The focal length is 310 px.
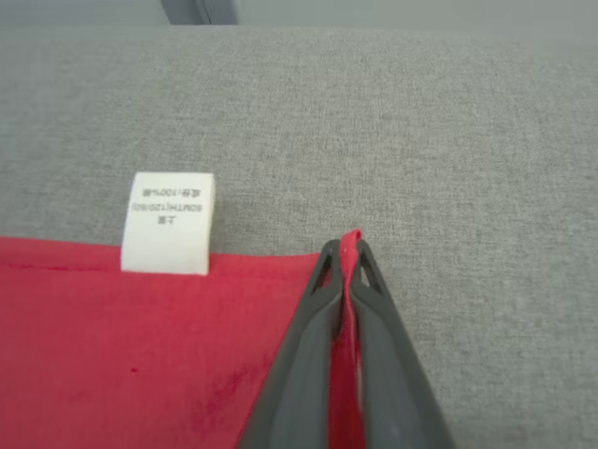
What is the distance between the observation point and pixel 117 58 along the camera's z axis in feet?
0.60

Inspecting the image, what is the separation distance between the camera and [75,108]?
164 mm

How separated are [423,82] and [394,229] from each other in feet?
0.30

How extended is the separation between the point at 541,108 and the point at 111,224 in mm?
211

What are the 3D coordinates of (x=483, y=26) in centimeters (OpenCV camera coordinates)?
(26.0, -28.1, 40.1)

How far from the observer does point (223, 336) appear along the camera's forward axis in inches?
4.15

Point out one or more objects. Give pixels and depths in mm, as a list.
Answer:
- white label (166, 223): 108 mm

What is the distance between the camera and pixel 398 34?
183 mm

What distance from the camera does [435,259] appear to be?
0.376 ft

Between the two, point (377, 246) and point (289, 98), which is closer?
point (377, 246)

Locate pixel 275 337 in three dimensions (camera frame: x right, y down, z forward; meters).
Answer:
(-0.008, 0.037, 0.103)

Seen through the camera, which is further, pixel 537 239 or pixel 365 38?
pixel 365 38

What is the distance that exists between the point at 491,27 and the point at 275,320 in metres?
0.51

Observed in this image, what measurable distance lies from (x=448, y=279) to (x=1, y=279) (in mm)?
169

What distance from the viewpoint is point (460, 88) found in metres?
0.15

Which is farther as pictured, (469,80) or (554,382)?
(469,80)

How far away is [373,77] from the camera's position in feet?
0.53

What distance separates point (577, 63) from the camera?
16.1 centimetres
